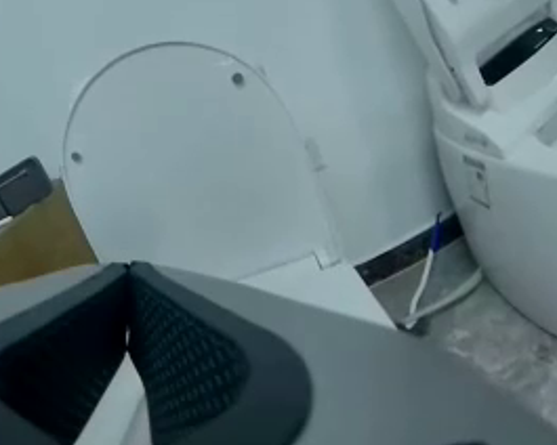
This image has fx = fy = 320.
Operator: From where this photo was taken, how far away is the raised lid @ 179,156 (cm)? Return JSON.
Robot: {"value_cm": 44.3}
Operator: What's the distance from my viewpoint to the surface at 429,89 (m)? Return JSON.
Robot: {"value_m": 0.729}
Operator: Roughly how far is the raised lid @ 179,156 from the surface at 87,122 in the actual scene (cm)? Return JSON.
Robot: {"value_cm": 15.4}
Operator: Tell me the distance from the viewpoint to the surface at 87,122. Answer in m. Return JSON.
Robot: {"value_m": 0.398}
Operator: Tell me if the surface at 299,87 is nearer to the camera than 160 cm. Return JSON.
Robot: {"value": true}
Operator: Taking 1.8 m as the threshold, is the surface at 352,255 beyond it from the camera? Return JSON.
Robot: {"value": false}
